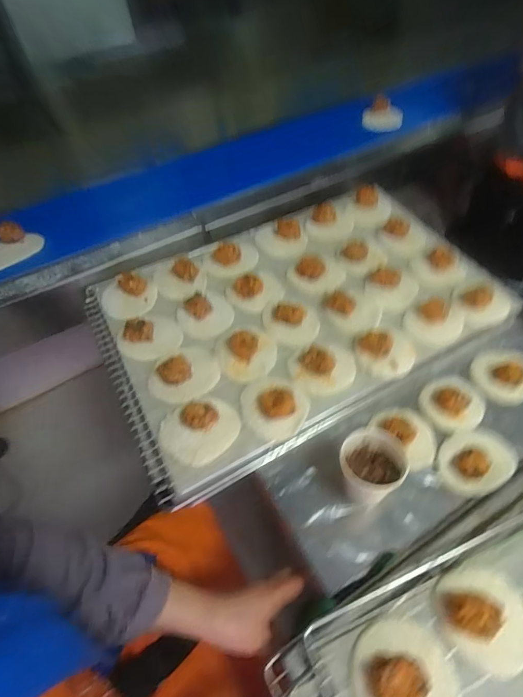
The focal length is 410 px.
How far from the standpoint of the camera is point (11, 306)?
29.15 inches

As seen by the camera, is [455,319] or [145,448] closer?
[145,448]

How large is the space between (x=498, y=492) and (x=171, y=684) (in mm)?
431

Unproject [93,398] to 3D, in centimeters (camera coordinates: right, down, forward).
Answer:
(-59.3, 17.4, 150.6)

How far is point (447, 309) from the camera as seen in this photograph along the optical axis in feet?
2.034

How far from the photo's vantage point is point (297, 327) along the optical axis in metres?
0.641

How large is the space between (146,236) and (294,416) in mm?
462

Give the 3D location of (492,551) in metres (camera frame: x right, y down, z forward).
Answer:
(0.249, 0.217, 0.439)

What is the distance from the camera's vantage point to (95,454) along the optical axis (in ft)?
4.580

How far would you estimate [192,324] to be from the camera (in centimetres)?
66.4

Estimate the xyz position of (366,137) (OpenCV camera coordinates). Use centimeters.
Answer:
(25.7, -52.0, 98.8)

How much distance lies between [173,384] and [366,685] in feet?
1.295

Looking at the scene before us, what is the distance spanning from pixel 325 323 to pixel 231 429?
0.233 m

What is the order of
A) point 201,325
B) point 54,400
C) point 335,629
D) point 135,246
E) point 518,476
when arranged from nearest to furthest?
point 335,629, point 518,476, point 201,325, point 135,246, point 54,400

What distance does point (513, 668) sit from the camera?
0.377 meters

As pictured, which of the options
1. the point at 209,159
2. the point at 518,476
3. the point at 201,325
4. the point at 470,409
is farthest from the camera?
the point at 209,159

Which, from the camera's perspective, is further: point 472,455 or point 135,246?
point 135,246

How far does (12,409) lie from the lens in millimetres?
1488

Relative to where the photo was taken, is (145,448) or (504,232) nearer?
(145,448)

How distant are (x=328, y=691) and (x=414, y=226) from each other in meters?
0.670

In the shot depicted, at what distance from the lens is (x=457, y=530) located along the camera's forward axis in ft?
1.569

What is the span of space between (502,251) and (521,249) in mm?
43

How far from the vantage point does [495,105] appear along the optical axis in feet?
3.154
